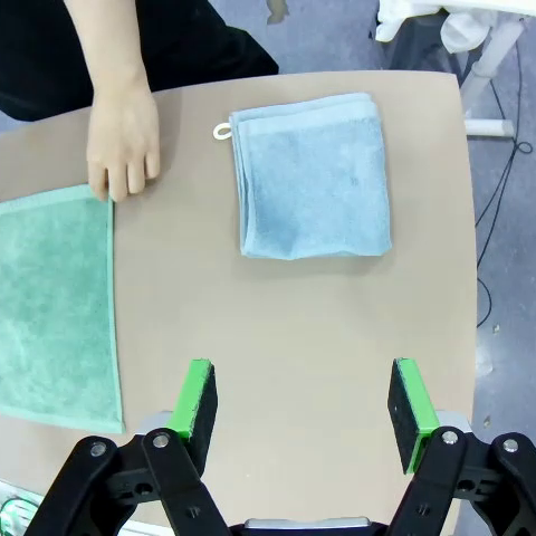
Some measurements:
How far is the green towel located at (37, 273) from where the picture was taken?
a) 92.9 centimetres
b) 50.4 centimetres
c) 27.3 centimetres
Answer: b
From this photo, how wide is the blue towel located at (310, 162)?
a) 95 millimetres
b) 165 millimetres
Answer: b
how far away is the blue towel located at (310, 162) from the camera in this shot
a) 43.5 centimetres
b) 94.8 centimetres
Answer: a
